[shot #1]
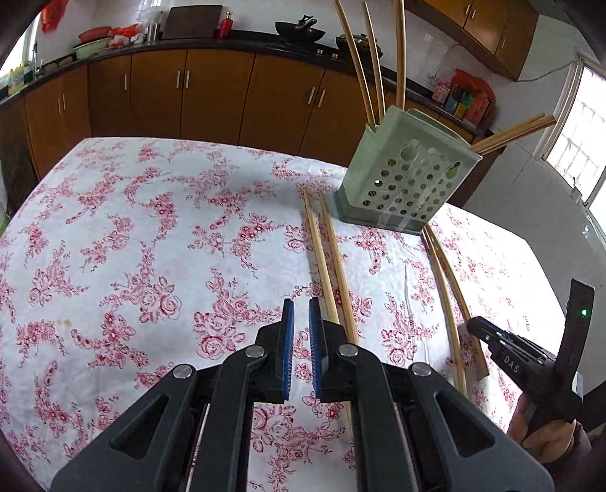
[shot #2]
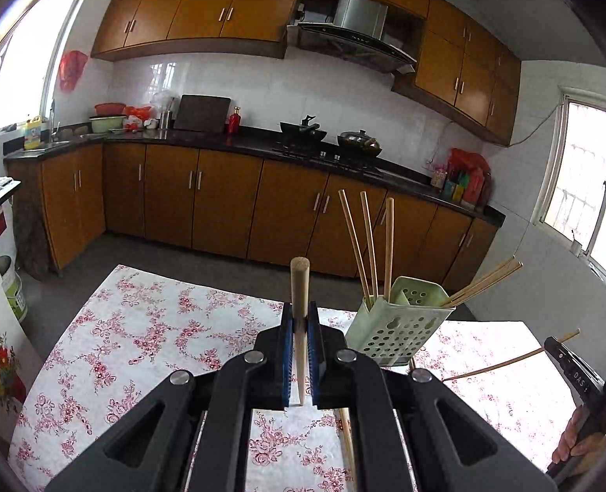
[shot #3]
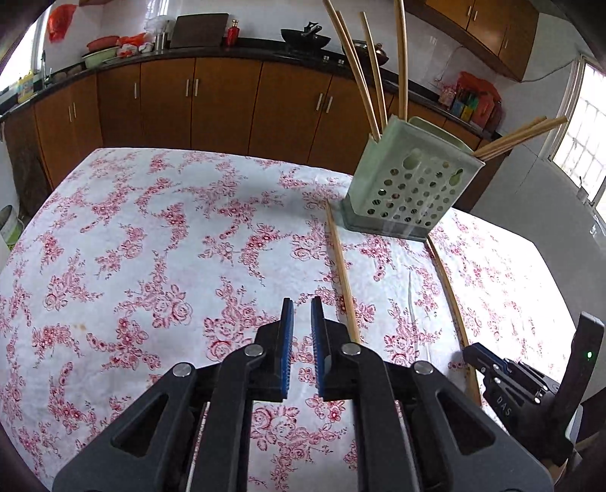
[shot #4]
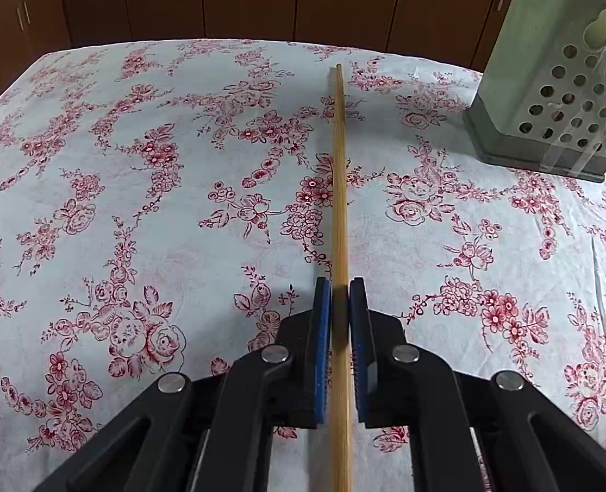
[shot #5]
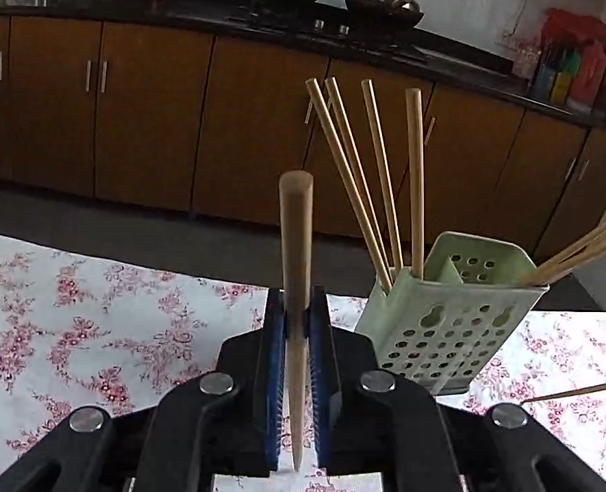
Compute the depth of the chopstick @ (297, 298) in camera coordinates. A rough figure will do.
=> That's 4 inches.
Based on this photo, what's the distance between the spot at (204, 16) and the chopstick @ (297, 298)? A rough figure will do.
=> Roughly 54 inches in a straight line.
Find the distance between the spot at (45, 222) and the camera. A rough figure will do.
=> I'd estimate 53 inches.
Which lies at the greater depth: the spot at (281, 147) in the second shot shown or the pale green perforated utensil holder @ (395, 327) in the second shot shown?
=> Farther: the spot at (281, 147) in the second shot shown
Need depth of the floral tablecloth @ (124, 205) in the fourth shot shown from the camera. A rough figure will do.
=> Somewhere near 6 inches.
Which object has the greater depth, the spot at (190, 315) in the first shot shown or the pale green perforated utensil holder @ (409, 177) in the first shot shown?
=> The pale green perforated utensil holder @ (409, 177) in the first shot shown is deeper.
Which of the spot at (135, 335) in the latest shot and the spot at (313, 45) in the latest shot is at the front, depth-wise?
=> I'd say the spot at (135, 335) in the latest shot.
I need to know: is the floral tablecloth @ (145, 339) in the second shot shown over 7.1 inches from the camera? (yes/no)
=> Yes.
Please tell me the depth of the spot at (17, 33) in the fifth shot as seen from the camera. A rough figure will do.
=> It's 41 inches away.
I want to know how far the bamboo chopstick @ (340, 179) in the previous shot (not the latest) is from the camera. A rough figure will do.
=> 6 inches, roughly.
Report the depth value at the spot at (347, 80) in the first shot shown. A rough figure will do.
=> Estimated at 40 inches.
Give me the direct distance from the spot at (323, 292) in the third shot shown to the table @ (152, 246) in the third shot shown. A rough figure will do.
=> It's about 7 inches.
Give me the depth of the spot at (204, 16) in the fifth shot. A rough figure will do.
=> The camera is 47 inches from the spot at (204, 16) in the fifth shot.
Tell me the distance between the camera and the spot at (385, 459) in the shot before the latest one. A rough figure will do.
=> About 4 inches from the camera.
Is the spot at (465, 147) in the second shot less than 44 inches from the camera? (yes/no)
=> No.
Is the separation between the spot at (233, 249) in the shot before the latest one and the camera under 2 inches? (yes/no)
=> No.
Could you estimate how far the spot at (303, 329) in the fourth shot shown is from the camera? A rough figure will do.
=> That's 4 inches.
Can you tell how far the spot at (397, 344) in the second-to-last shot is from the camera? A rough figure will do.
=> Its depth is about 3 inches.
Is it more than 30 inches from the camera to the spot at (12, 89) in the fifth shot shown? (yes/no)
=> Yes.
